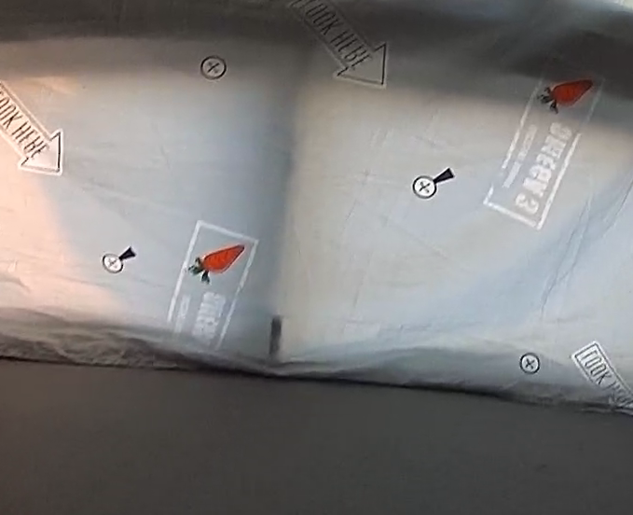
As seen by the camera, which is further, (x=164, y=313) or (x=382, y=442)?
(x=164, y=313)

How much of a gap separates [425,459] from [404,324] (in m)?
0.222

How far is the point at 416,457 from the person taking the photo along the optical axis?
77.0cm

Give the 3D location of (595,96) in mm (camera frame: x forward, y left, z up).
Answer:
(847, -352, 228)

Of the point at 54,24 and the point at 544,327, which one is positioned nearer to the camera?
the point at 54,24

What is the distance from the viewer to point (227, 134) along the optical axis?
0.870 m

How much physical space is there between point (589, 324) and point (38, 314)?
79.2 centimetres

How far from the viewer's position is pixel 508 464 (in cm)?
77.5

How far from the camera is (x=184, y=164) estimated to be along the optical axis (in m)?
0.880

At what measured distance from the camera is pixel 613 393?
970 millimetres

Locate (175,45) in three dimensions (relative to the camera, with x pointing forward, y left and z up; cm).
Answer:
(84.0, 17.4, 27.5)

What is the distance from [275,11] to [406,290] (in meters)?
0.407

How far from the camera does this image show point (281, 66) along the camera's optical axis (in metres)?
0.848

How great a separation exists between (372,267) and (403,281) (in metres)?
0.046

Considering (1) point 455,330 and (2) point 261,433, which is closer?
(2) point 261,433

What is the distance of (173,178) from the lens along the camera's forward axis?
0.883 metres

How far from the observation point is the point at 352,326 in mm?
943

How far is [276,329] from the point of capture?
943 millimetres

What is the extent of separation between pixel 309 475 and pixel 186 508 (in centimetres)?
14.3

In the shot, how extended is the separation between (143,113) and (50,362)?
370 mm

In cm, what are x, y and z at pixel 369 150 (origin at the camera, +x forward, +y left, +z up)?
(87.8, -6.5, 13.7)
